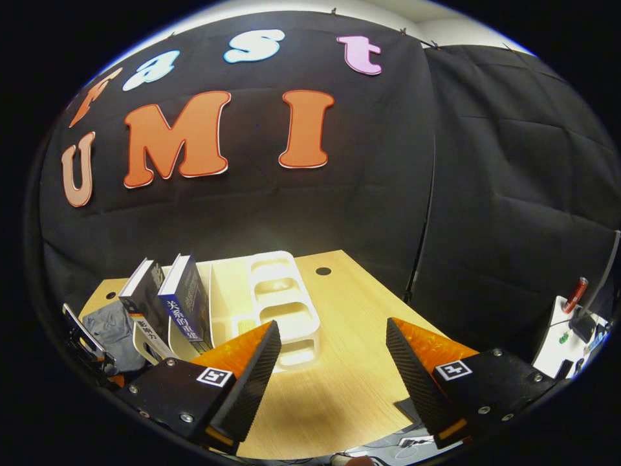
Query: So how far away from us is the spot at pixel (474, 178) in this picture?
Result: Approx. 56.2 centimeters
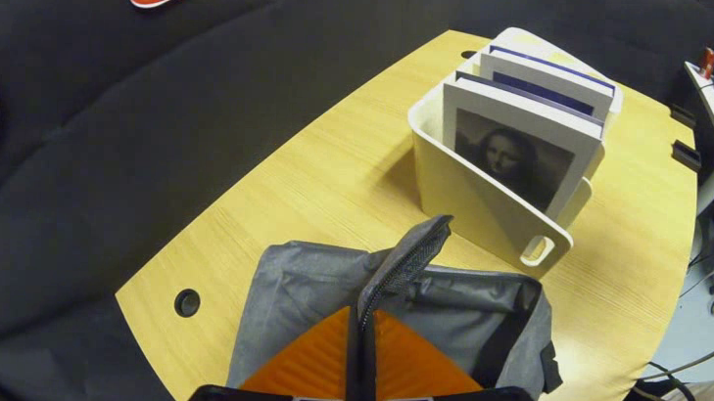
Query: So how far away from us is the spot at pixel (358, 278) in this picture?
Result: Approx. 42.0 centimeters
